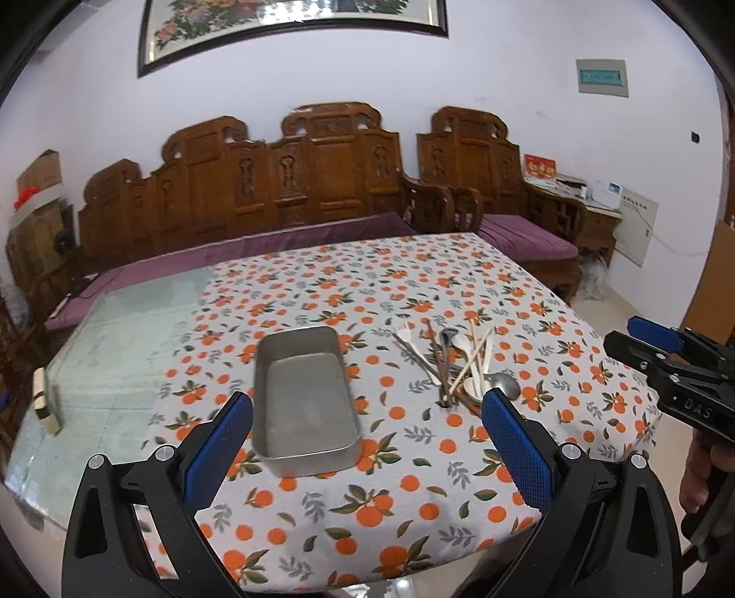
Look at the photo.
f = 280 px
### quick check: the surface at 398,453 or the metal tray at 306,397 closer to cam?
the surface at 398,453

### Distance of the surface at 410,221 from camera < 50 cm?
no

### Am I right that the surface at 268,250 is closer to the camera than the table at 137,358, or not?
no

